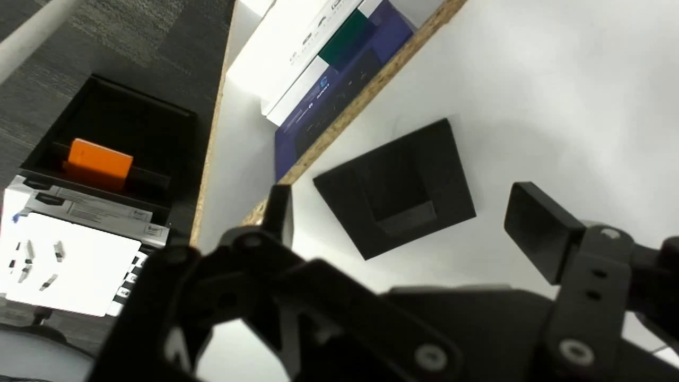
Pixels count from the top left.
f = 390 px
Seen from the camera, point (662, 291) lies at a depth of 10.2 cm.
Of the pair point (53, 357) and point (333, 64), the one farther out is point (53, 357).
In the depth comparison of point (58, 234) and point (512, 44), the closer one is point (512, 44).
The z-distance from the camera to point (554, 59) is 17.3 cm.
